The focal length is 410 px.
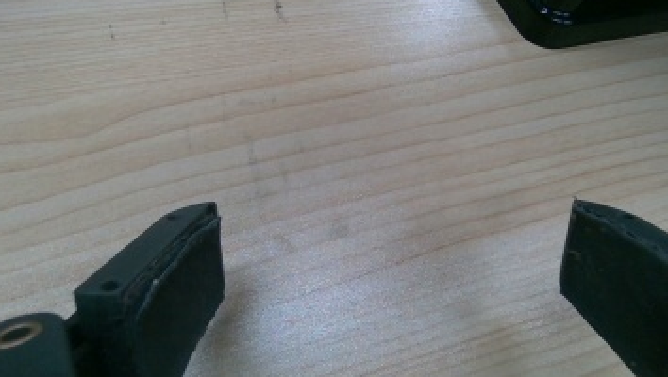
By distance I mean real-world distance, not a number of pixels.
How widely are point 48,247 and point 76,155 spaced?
31mm

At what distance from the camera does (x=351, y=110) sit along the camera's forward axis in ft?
0.482

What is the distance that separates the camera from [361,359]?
10.6 cm

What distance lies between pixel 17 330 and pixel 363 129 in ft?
0.357

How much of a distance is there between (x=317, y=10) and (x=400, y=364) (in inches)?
5.49

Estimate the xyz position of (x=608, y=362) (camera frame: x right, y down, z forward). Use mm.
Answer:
(75, 48, 107)

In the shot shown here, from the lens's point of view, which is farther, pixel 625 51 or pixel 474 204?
pixel 625 51

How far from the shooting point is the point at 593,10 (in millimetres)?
162

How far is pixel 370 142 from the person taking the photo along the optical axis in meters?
0.140

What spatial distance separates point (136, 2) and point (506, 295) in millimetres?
175

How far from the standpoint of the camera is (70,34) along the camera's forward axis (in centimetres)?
15.9

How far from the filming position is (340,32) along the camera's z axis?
6.53 inches

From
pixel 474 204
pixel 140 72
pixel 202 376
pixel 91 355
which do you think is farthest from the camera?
pixel 140 72

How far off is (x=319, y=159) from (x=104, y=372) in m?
0.088

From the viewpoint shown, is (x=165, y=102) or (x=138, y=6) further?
(x=138, y=6)

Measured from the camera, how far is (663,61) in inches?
6.56

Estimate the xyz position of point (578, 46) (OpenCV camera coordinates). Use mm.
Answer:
(103, -60, 169)

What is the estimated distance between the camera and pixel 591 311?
0.084 meters

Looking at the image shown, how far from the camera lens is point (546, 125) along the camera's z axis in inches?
5.80

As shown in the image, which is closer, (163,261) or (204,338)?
(163,261)

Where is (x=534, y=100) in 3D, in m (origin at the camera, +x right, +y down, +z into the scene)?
(0.076, -0.033, 0.153)

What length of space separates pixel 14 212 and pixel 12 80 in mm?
54

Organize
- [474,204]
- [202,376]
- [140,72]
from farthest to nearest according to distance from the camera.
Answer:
[140,72] → [474,204] → [202,376]
